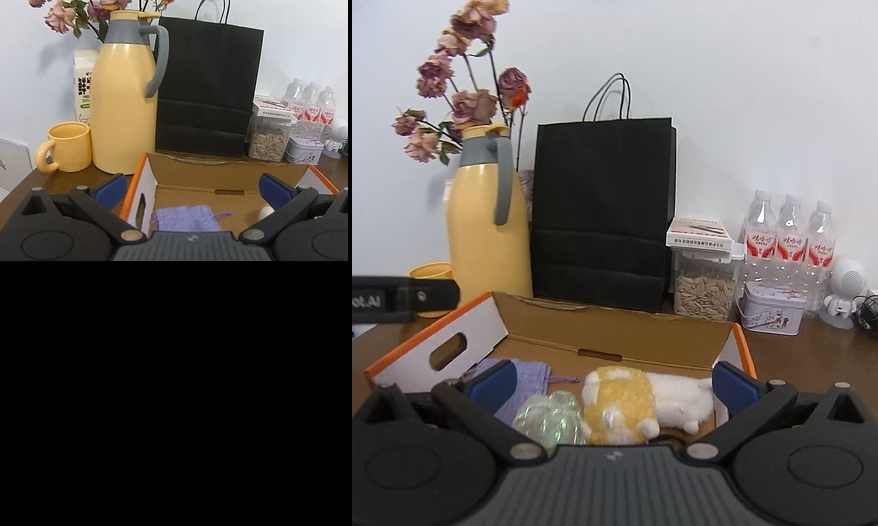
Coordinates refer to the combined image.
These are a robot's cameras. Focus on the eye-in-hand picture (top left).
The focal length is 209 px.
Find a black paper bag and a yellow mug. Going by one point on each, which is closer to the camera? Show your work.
Black paper bag: pixel (208, 93), depth ≈ 49.5 cm
Yellow mug: pixel (67, 146), depth ≈ 34.5 cm
Compare the depths: 34.5 < 49.5
Answer: yellow mug
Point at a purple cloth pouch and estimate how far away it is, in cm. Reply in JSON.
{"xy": [188, 221], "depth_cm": 28.4}
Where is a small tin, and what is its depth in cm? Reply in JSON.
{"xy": [304, 150], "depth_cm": 51.2}
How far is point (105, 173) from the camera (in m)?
0.388
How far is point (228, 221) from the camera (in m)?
0.308
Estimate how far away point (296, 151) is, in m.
0.515
